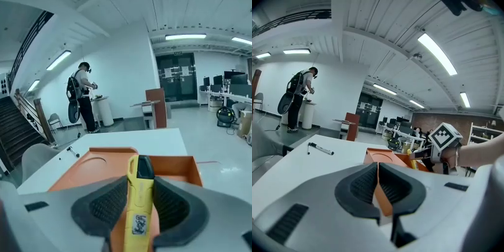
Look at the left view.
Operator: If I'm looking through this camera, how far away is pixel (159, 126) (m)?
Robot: 2.336 m
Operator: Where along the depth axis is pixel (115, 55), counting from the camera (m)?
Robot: 2.310 m
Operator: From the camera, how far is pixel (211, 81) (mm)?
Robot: 3140 mm
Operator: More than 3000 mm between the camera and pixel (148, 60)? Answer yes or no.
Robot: No
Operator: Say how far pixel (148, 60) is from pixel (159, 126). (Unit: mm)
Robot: 1752 mm
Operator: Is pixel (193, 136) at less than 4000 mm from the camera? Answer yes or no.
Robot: Yes
